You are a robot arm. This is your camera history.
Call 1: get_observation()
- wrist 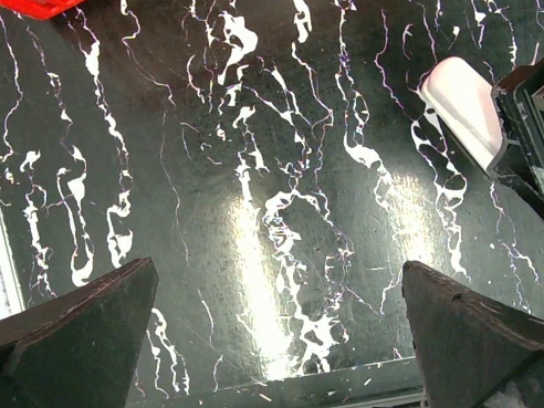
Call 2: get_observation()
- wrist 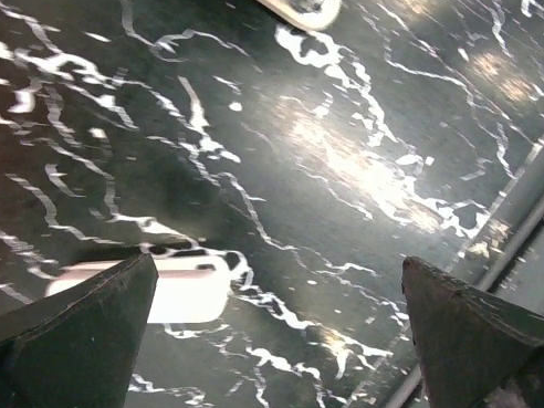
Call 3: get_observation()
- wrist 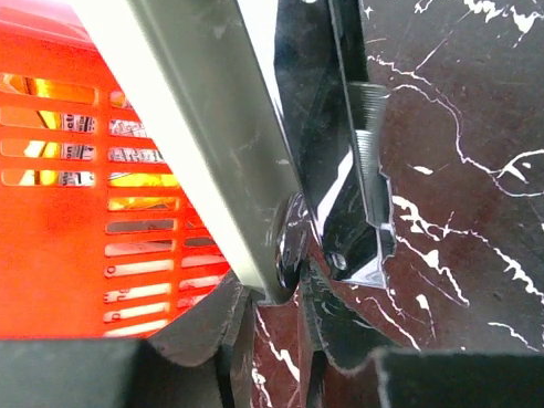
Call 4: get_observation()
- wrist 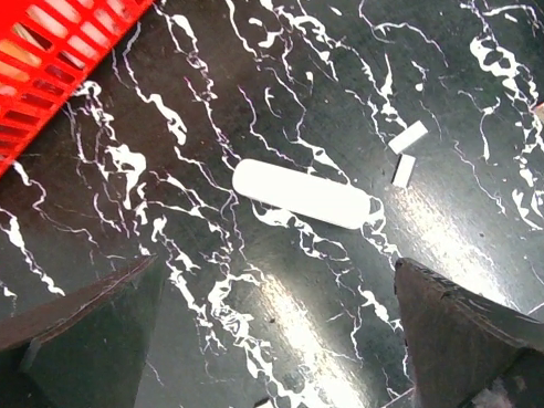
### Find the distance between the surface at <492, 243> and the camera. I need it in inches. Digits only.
13.2

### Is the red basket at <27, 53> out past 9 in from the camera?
yes

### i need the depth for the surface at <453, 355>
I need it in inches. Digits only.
3.8

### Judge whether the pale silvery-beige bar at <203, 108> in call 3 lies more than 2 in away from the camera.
yes

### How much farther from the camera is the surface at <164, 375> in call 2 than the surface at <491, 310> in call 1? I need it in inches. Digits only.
8.4

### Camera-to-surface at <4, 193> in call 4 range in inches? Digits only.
15.6

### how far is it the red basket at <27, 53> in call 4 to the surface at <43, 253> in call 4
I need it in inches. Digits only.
6.9

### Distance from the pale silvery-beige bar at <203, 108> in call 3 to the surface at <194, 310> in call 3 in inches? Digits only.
1.7

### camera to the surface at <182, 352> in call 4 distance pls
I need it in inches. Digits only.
14.4

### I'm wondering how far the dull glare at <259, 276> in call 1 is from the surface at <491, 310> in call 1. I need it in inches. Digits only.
11.1

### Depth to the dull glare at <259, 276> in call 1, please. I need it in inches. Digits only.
14.4

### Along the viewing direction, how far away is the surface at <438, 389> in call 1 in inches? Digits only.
4.4

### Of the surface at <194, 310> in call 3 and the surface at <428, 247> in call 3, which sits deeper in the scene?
surface at <428, 247> in call 3

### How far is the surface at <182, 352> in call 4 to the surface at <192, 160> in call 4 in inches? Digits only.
6.4

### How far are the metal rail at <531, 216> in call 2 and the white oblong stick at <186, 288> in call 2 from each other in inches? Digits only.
10.5

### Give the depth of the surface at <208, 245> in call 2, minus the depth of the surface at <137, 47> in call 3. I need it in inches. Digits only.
8.9

